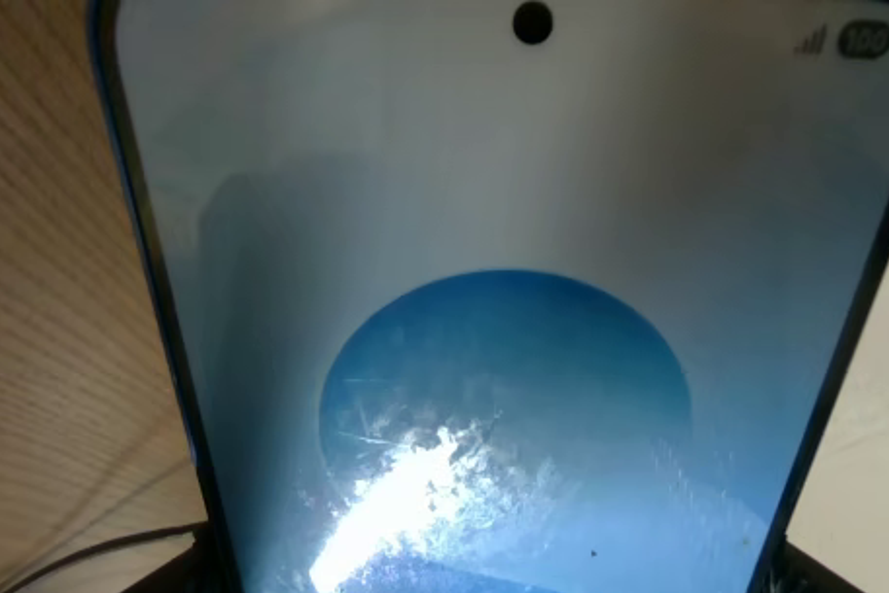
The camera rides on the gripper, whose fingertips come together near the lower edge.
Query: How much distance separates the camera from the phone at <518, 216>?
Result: 7 centimetres
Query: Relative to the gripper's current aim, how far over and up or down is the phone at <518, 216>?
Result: right: 0 centimetres, up: 6 centimetres
